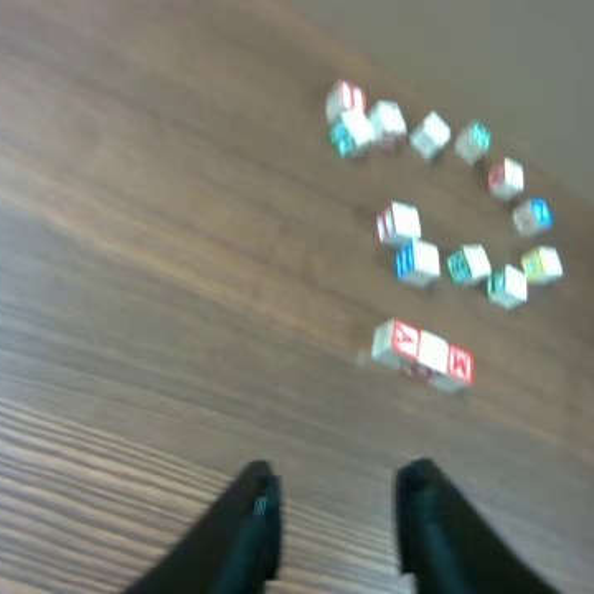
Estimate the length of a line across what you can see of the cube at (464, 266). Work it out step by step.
Physical size ≈ 4.3 cm
Opposite edges: (449, 275), (488, 255)
Size in pixels = sqrt((488 - 449)^2 + (275 - 255)^2) = 44 px
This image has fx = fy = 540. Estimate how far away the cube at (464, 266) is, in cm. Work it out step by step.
Distance from the camera = focal length * physical size / size in pixels = 540 * 4.3 / 44 = 52.8 cm
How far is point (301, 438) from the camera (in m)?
0.402
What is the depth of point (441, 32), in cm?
60.0
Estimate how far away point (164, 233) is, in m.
0.411
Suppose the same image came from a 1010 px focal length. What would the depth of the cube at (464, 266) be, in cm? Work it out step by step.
Distance from the camera = focal length * physical size / size in pixels = 1010 * 4.3 / 44 = 98.7 cm
